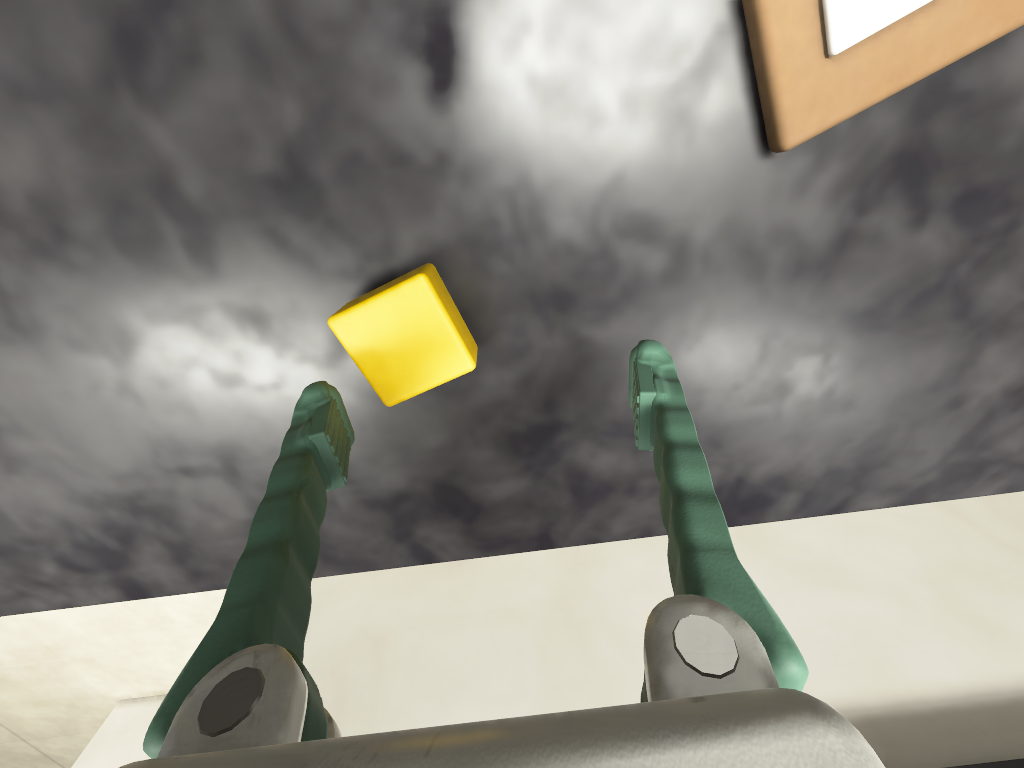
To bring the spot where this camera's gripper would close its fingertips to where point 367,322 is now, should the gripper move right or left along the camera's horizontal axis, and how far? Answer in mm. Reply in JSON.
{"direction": "left", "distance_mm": 52}

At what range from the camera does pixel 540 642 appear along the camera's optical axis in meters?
0.923

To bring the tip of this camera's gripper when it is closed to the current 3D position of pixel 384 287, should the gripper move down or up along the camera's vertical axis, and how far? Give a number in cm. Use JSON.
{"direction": "up", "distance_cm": 4.7}

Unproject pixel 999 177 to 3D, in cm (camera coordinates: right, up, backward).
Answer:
(22.7, 9.6, -18.2)

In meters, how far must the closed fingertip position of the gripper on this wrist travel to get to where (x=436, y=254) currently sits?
0.070

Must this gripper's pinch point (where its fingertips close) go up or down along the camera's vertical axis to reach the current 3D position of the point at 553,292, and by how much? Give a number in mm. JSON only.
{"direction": "up", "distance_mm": 49}

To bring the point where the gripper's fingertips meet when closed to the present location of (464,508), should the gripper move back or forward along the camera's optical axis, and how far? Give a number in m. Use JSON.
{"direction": "forward", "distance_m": 0.082}

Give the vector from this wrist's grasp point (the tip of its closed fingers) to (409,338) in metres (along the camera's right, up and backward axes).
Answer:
(-0.035, 0.024, 0.002)

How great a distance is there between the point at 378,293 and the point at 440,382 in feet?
0.158

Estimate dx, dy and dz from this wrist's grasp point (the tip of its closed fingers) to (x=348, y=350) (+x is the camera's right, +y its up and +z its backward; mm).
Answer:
(-62, 19, 1)

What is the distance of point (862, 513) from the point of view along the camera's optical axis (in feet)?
3.721

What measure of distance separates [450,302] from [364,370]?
51 mm

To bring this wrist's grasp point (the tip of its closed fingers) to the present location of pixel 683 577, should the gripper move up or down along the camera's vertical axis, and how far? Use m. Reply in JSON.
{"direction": "down", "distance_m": 0.035}

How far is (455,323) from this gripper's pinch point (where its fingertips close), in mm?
34

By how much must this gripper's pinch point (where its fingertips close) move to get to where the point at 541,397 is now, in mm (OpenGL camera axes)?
(28, -4, -47)

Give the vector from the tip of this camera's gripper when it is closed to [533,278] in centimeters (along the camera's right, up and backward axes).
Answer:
(2.2, 5.6, -1.6)

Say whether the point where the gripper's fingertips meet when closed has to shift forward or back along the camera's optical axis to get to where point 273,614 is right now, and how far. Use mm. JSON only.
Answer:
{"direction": "back", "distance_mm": 95}

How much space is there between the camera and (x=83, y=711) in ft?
6.246

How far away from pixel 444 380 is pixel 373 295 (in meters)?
0.049

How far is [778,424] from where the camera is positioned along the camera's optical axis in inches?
9.44
